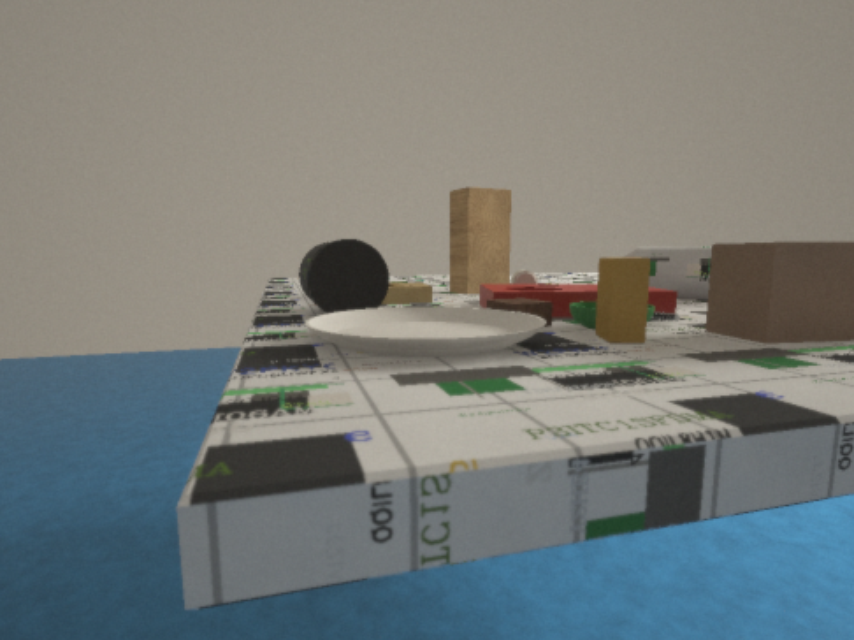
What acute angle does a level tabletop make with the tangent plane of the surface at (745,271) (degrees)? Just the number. 90
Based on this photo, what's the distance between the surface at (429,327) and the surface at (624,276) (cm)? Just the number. 13.1
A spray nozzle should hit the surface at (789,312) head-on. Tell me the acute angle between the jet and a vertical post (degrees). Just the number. 90
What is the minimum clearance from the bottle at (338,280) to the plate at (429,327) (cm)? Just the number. 3.6
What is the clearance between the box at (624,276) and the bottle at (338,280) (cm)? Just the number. 17.3
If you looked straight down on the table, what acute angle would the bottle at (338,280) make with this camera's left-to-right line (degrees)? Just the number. 71
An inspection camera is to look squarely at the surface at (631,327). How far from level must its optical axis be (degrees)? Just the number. 0
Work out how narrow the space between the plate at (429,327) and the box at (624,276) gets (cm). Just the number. 3.8
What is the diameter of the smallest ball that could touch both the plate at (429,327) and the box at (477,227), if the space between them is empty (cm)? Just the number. 29.0
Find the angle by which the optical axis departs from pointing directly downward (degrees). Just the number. 82
